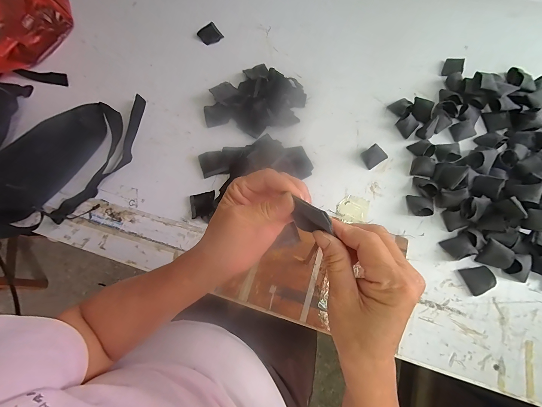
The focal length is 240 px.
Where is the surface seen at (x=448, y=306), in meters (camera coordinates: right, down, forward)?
(0.284, 0.164, 0.385)

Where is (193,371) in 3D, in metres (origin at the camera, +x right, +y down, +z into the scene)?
(-0.101, 0.218, 0.312)

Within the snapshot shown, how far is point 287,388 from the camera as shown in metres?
0.41

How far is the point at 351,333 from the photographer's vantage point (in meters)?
0.17

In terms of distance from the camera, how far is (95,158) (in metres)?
0.50

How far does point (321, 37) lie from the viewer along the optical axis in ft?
1.91

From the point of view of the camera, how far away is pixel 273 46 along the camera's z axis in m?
0.58

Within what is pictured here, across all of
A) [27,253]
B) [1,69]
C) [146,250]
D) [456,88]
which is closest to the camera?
[146,250]

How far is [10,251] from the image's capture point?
4.032 ft

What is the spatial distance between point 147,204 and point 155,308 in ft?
0.87

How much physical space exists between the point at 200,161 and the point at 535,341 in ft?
2.06

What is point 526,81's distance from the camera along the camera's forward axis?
0.47 meters

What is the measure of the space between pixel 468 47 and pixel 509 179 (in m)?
0.35

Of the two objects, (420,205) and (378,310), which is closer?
(378,310)

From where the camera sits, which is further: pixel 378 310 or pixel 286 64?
pixel 286 64

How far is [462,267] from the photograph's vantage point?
39.6 cm

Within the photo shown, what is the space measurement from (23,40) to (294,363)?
0.95 meters

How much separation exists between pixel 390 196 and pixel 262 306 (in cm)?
30.0

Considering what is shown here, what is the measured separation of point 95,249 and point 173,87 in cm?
37.2

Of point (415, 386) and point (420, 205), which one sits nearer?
point (420, 205)

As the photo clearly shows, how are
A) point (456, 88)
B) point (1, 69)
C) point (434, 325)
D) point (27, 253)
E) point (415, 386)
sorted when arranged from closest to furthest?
point (434, 325) → point (456, 88) → point (1, 69) → point (415, 386) → point (27, 253)

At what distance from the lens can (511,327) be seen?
37.4cm

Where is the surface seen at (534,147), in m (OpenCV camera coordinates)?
(0.486, -0.103, 0.444)
